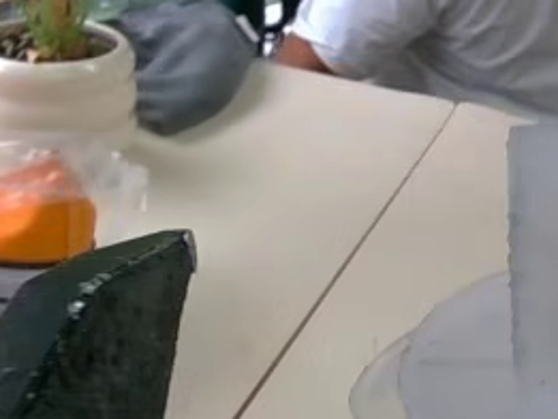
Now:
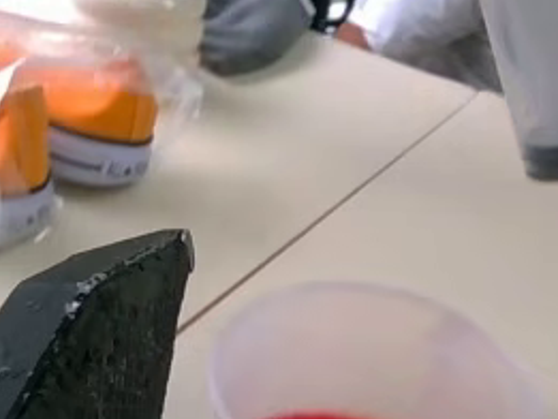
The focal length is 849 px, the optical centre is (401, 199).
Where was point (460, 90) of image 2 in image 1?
[438, 105]
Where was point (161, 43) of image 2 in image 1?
[87, 126]
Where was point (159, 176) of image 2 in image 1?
hidden
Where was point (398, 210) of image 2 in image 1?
[401, 277]
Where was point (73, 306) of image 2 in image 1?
on the gripper
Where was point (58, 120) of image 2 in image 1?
out of view
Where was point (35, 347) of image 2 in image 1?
on the gripper
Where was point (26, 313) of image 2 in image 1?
on the gripper
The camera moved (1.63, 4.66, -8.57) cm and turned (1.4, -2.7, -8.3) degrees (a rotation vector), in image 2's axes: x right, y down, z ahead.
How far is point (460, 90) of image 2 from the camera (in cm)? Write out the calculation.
In image 1: (438, 105)
Lens distortion: small
With the camera's turn undone = (438, 105) rotated by (-1.4, 2.7, 8.3) degrees = (490, 135)
Disparity in y = 135 − 90 = 45 px
Pixels from centre = 135 − 199 = -64 px
Depth = (focal length × move down − pixels from centre × move ahead) ÷ disparity = (849 × 4.66 − (-64) × (-8.57)) ÷ 45 = (3956.34 − 548.48) ÷ 45 = 3407.86 ÷ 45 = 75.7 cm
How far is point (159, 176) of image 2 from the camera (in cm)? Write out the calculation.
In image 1: hidden, so can't triangulate
Depth ≈ 50.0 cm
